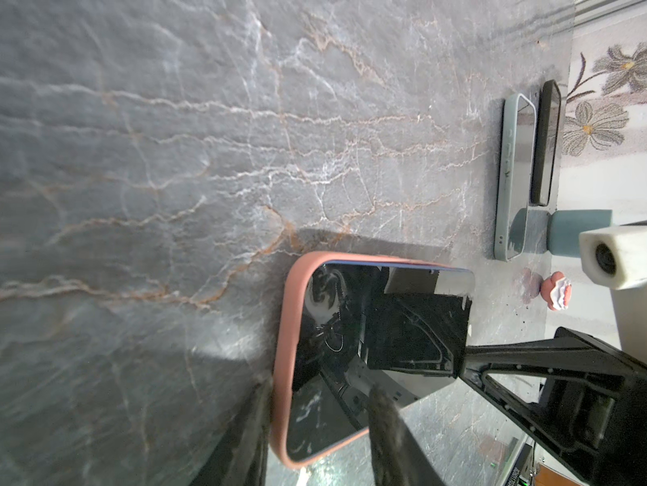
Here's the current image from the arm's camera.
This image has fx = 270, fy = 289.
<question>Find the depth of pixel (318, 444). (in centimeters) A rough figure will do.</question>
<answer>~11 cm</answer>
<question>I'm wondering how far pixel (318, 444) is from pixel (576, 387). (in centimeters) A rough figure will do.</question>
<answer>~16 cm</answer>
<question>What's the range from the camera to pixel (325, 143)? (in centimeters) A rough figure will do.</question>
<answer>~11 cm</answer>
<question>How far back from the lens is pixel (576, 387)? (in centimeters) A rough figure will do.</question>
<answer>~16 cm</answer>
